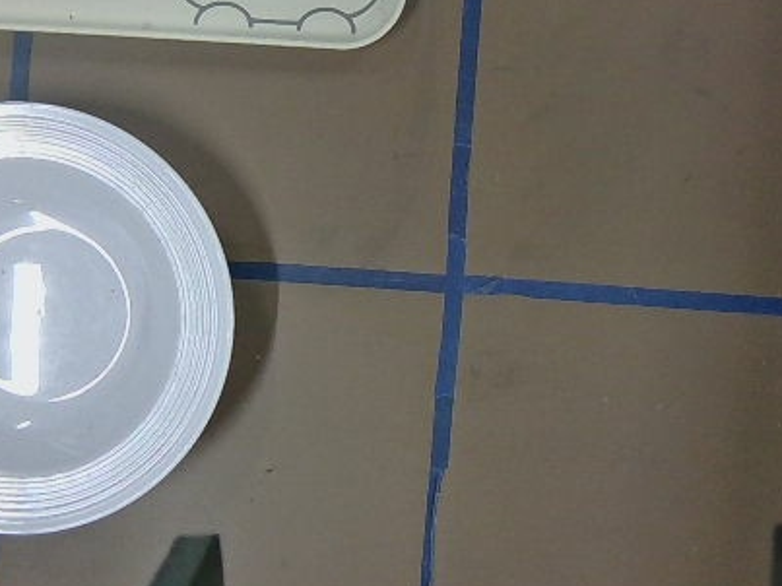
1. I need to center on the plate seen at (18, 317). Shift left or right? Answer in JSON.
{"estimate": "left"}
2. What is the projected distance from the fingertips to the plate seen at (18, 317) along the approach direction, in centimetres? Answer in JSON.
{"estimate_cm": 32.8}
